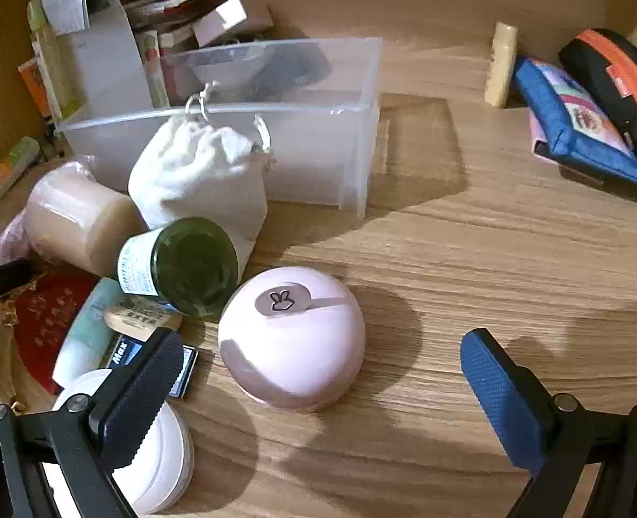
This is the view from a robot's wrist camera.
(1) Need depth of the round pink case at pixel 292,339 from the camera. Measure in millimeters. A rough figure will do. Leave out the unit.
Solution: 116
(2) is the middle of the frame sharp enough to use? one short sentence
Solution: Yes, the middle of the frame looks reasonably sharp and well lit.
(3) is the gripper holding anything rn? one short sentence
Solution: No, the jaws are open and nothing is gripped between them.
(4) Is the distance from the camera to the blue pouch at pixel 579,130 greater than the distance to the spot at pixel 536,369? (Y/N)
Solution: Y
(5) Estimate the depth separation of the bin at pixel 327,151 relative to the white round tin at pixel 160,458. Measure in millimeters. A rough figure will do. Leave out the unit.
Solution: 81
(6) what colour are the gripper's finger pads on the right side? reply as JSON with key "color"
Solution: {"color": "blue"}
